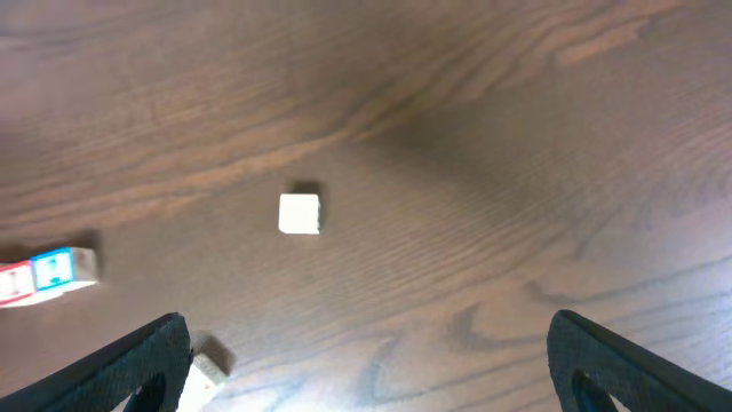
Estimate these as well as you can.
quick check: the blue-bordered block at (64, 268) left or right of the tool tip
Reply in plain English. To reach the blue-bordered block at (64, 268), the hand has to go left.
How far ahead of your fingertips is the blue-bordered block at (64, 268), counting only the way the gripper faces (centimeters)? Reply in plain English. Ignoring sideways offset, the blue-bordered block at (64, 268) is ahead of the fingertips along the approach axis by 17.2 centimetres.
